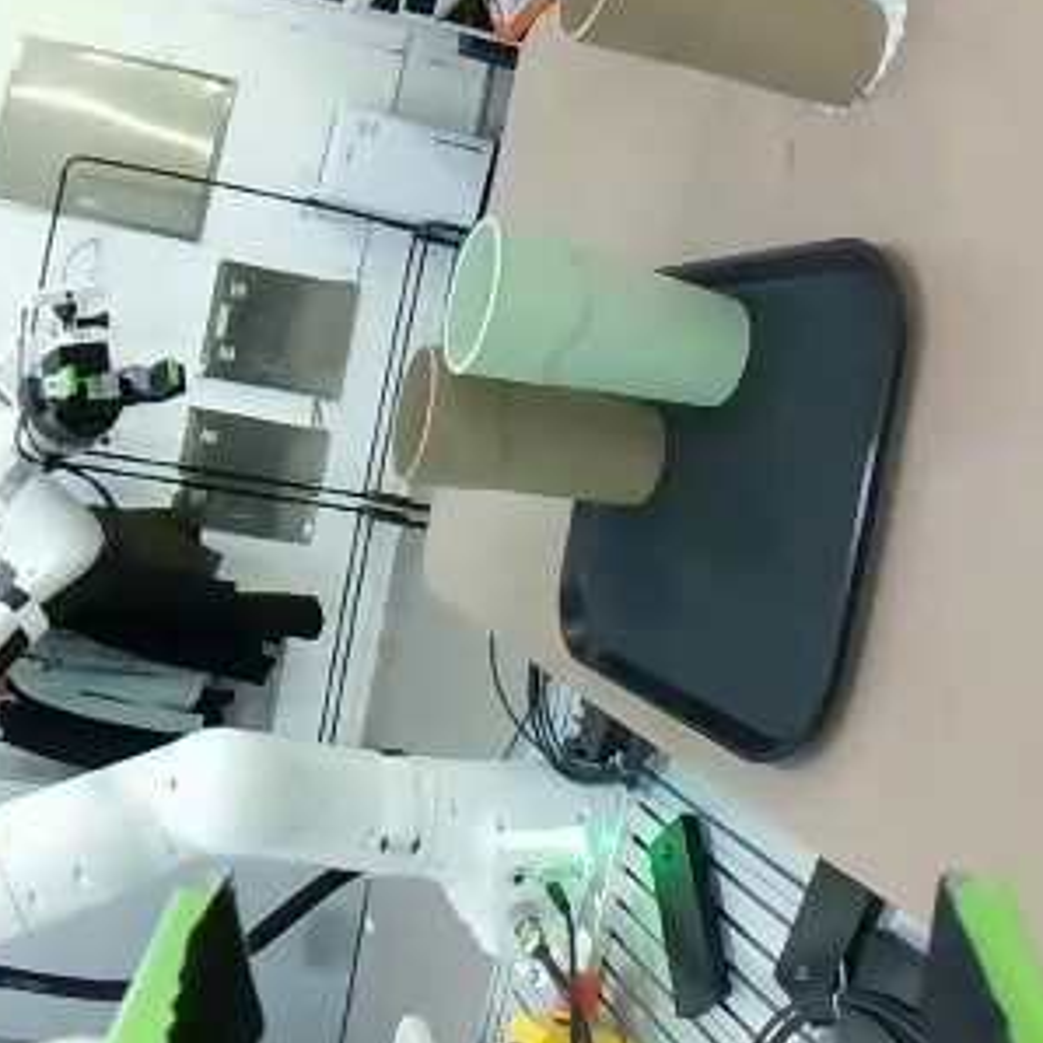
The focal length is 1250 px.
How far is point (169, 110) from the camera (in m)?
4.263
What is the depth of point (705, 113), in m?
0.806
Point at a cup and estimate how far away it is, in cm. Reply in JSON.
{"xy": [540, 309], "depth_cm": 64.3}
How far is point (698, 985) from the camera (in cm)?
89.6
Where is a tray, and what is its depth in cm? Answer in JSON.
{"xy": [712, 596], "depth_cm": 70.3}
